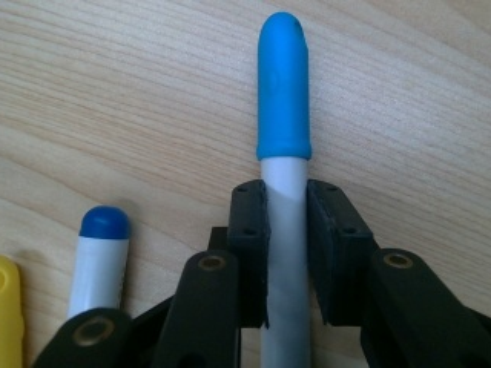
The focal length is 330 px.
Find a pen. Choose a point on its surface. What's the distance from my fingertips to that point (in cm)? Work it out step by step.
Where the fingertips would meet: pixel (281, 203), depth ~ 11.2 cm
Pen: pixel (103, 239), depth ~ 10.1 cm
Ahead = object depth - fingertip depth = 10.1 - 11.2 = -1.1 cm
Right of the fingertips ~ -5.5 cm
Down from the fingertips ~ 1.0 cm
Straight-line distance = sqrt(ahead**2 + right**2 + down**2) = sqrt((-1.1)**2 + (-5.5)**2 + 1.0**2) = 5.7 cm
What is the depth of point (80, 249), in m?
0.101
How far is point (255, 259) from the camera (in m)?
0.070
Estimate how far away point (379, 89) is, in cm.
11.3
